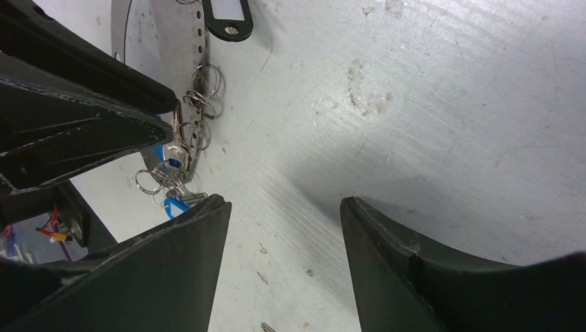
### Tell me which of the surface at 17,240 and the surface at 150,246 is more distant from the lens.
surface at 17,240

### Tell me which of the surface at 392,79 and the surface at 166,48 is more distant from the lens.
surface at 166,48

### Tell me which of the surface at 330,263 and the surface at 479,156 is more distant from the lens.
surface at 330,263

### How far does the surface at 150,246 sit from the surface at 166,48 in centimeters? Digits only.
16.6

### The surface at 57,214 closer than 100 centimeters to the lens? (Y/N)
Y

### How far does the surface at 330,263 sit from the surface at 479,156 in centimeters? Digits only.
9.6

